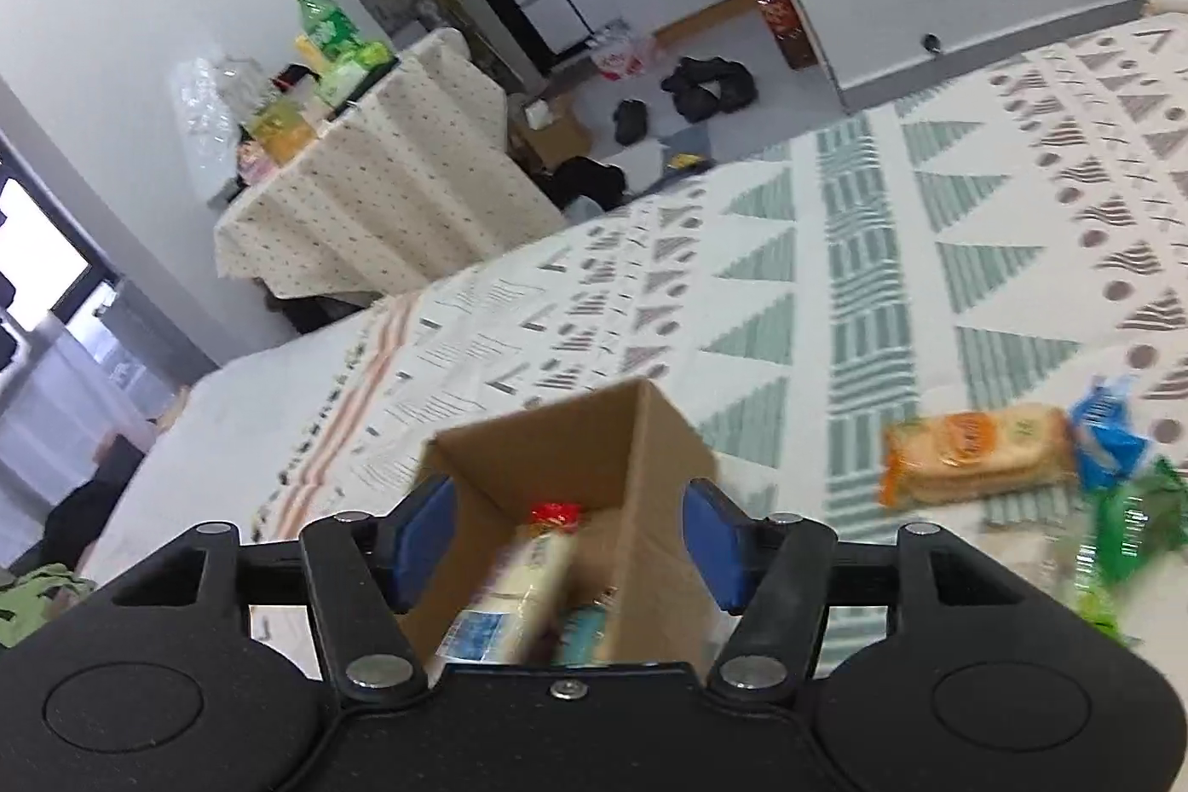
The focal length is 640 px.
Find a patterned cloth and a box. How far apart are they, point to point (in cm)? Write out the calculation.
Patterned cloth: pixel (411, 190), depth: about 95.7 cm
Box: pixel (567, 141), depth: about 208.1 cm
Gap across the image: about 49.0 cm
Depth gap = 208.1 - 95.7 = 112.4 cm
Distance = sqrt(gap across the image^2 + depth gap^2) = sqrt(49.0^2 + 112.4^2) = 122.6 cm
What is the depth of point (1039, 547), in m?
0.18
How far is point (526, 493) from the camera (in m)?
0.39
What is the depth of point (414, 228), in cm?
96.7
